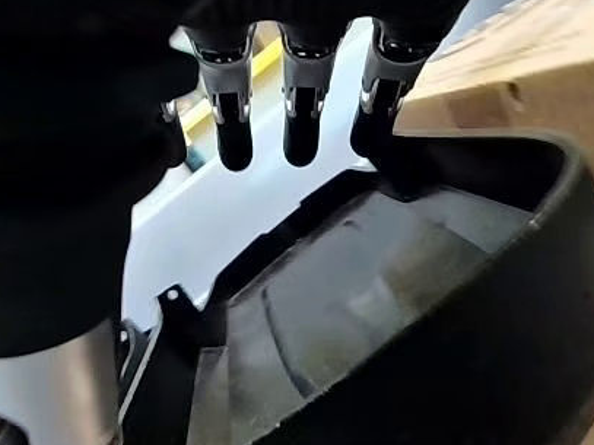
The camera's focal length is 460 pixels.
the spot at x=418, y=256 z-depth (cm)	22
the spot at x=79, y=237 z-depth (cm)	6
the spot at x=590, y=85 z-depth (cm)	20
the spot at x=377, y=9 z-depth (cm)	9
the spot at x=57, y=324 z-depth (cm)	7
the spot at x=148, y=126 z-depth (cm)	6
